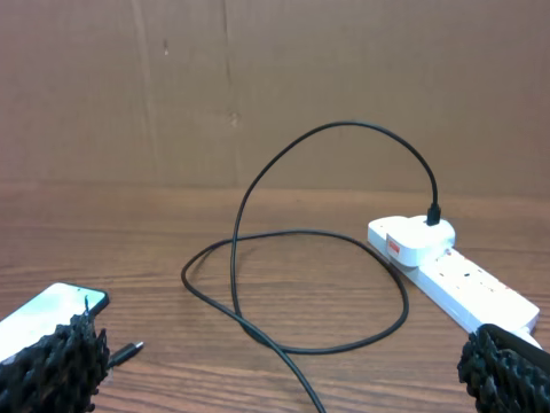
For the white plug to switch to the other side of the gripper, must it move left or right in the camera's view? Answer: left
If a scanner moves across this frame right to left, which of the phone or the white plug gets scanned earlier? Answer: the white plug
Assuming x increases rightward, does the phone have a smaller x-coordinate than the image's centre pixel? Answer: yes
